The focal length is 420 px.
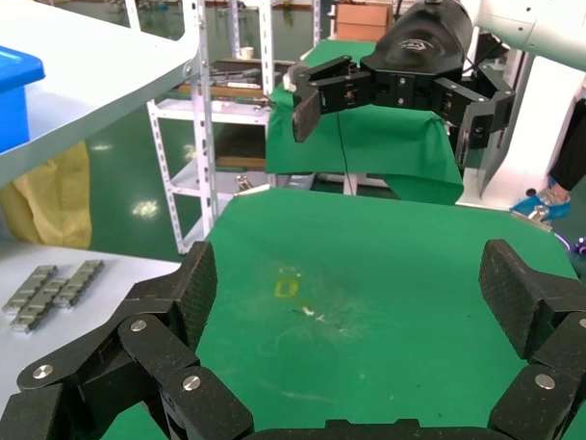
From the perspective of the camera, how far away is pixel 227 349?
508 mm

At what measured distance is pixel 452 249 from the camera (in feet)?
2.238

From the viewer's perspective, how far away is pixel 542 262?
0.658 meters

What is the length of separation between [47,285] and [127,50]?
0.427 m

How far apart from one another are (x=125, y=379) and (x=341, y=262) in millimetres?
561

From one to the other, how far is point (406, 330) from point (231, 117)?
1128 mm

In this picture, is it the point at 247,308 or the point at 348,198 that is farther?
the point at 348,198

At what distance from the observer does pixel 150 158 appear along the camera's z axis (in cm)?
271.7

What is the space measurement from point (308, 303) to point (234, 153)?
1.504 meters

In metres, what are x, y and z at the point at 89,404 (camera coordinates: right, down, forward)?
(-0.047, 0.043, 0.098)

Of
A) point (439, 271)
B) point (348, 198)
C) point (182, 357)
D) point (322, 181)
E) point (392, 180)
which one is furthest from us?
point (322, 181)

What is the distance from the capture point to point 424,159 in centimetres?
132.8

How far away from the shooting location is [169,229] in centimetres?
209.4

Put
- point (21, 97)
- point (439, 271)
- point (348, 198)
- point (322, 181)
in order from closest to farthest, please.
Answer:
point (21, 97) < point (439, 271) < point (348, 198) < point (322, 181)

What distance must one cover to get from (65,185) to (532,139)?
172.3 centimetres

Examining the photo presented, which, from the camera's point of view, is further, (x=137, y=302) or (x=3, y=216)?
(x=3, y=216)

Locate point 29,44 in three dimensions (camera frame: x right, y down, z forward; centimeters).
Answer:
(-32.0, -21.3, 52.7)

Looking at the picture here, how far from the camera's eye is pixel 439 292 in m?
0.597

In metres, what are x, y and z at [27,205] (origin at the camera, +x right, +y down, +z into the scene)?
(-0.505, -0.027, 0.824)

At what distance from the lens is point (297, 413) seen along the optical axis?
1.441ft

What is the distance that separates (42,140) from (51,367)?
298mm

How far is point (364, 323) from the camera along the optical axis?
54.6 centimetres
